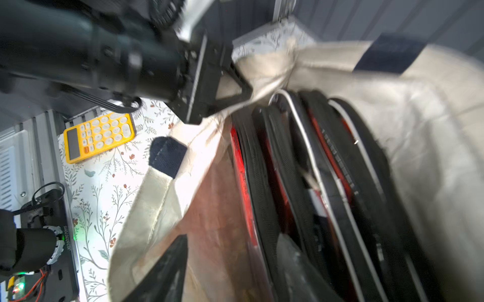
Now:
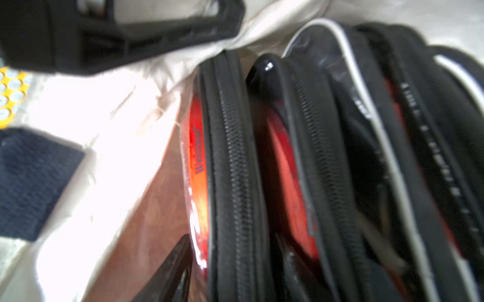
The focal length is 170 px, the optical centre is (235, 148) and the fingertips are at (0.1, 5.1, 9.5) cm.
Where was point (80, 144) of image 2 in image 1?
[186, 144]
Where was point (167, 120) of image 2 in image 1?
[218, 134]
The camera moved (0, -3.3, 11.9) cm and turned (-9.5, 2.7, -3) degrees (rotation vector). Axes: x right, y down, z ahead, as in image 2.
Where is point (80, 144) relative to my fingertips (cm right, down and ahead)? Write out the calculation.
Match in image 1: (186, 144)
Lens distortion: small
With the camera's turn undone = (186, 144) rotated by (9.5, -2.7, 3) degrees = (177, 112)
Shift in x = 177 - 80 = 97 px
Pixels from centre = 177 - 235 = -58 px
Depth = (focal length × move right - pixels from centre × move ahead) / shift = (170 × 0 - (-58) × 11.9) / 97 = (0 - (-690.2)) / 97 = 690.2 / 97 = 7.1 cm
Right of the camera = (x - centre x) × depth / focal length = (80 - 235) × 7.1 / 170 = -6.5 cm
Down from the camera = (y - centre y) × depth / focal length = (144 - 148) × 7.1 / 170 = -0.2 cm
Offset = (right, down, depth) - fingertips = (-6.5, -0.2, 7.1) - (0.1, 5.1, 9.5) = (-6.6, -5.3, -2.4) cm
Between the fingers? no
